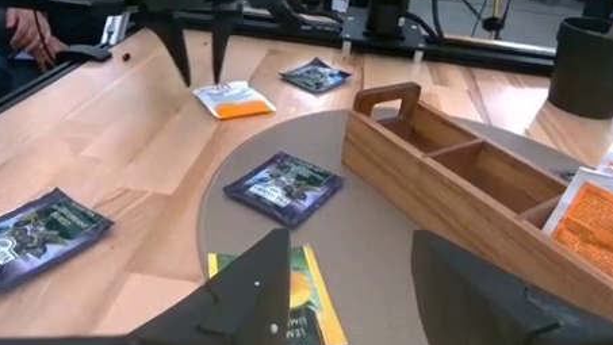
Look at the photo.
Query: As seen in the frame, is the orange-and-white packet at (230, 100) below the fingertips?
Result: No.
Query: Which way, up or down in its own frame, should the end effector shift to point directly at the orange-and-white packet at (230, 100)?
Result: Down.
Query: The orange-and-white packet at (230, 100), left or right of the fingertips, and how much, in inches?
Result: 4.0 in to the left.
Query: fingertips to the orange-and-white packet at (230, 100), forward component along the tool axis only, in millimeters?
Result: Approx. 368 mm.
